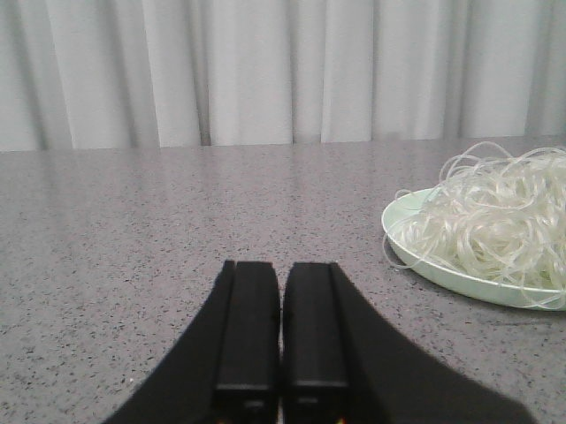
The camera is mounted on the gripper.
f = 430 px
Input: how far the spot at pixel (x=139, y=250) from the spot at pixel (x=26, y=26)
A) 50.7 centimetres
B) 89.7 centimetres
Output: A
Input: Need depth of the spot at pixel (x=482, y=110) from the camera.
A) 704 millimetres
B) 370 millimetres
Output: A
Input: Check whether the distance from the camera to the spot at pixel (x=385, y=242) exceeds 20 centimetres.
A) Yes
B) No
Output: A
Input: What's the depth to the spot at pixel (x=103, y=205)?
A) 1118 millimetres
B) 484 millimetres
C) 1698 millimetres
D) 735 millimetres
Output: B
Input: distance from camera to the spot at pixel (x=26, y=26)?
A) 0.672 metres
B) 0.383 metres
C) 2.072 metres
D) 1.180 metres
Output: A
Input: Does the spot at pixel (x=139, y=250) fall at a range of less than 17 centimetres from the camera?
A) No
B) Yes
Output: A
